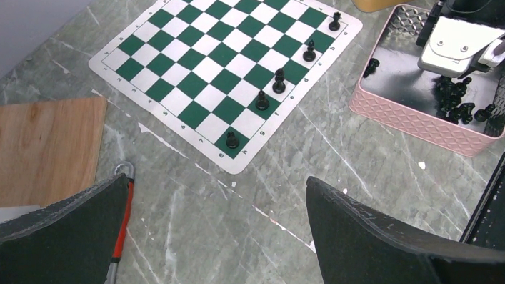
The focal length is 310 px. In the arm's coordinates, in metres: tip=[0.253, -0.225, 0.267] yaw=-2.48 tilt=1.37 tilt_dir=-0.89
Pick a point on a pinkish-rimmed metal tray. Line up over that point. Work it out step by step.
Pinkish-rimmed metal tray: pixel (400, 93)
Spot straight below the gripper: (246, 258)
Gap right in the image ~ 0.224 m
Gap up in the image ~ 0.220 m
Image right, in the arm's axes = (cos(yaw), sin(yaw)) = (cos(-2.48), sin(-2.48)) = (-0.789, -0.614)
Image up, in the arm's axes = (-sin(yaw), cos(yaw)) = (0.614, -0.789)
Move = gap right * image right + gap up * image up = 0.224 * (-0.789, -0.614) + 0.220 * (0.614, -0.789) = (-0.042, -0.311) m
Target = tip + move = (0.253, -0.225) + (-0.042, -0.311) = (0.211, -0.536) m
Length of the move = sqrt((-0.042)**2 + (-0.311)**2) = 0.314 m
Lined up before the move (within 0.02 m)? 0.314 >= 0.02, so no
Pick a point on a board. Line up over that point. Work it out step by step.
Board: pixel (192, 59)
Spot straight below the gripper: (246, 258)
Gap right in the image ~ -0.083 m
Gap up in the image ~ 0.307 m
Image right, in the arm's axes = (cos(yaw), sin(yaw)) = (cos(-2.48), sin(-2.48)) = (-0.789, -0.614)
Image up, in the arm's axes = (-sin(yaw), cos(yaw)) = (0.614, -0.789)
Move = gap right * image right + gap up * image up = -0.083 * (-0.789, -0.614) + 0.307 * (0.614, -0.789) = (0.254, -0.191) m
Target = tip + move = (0.253, -0.225) + (0.254, -0.191) = (0.507, -0.416) m
Length of the move = sqrt(0.254**2 + (-0.191)**2) = 0.318 m
Lined up before the move (within 0.02 m)? 0.318 >= 0.02, so no
